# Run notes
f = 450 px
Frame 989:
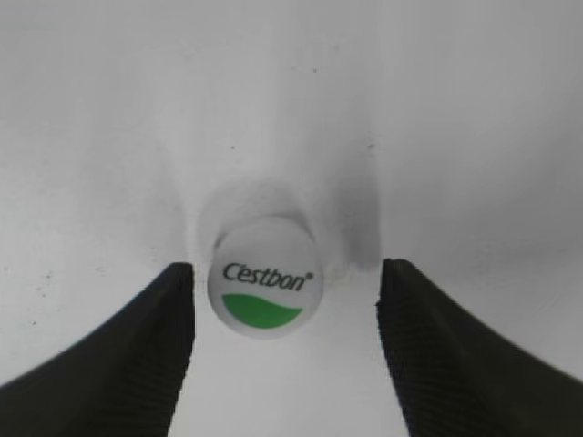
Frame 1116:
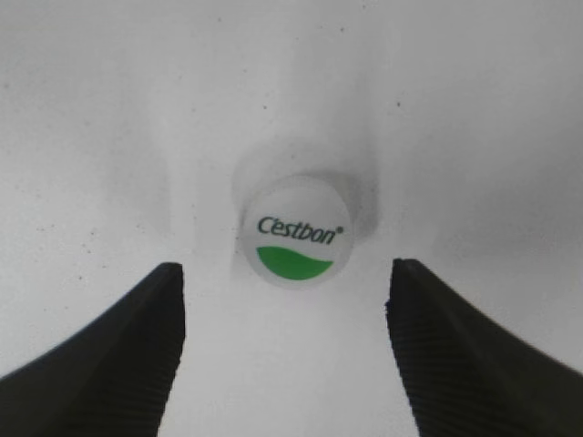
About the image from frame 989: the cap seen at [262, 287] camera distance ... 108 mm
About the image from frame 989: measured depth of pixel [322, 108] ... 108 mm
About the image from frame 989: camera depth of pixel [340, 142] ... 110 mm
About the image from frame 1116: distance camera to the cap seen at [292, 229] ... 113 mm
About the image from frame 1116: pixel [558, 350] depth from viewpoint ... 133 mm
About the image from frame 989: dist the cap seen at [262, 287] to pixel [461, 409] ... 52 mm
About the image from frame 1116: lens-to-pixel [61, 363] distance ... 74 mm
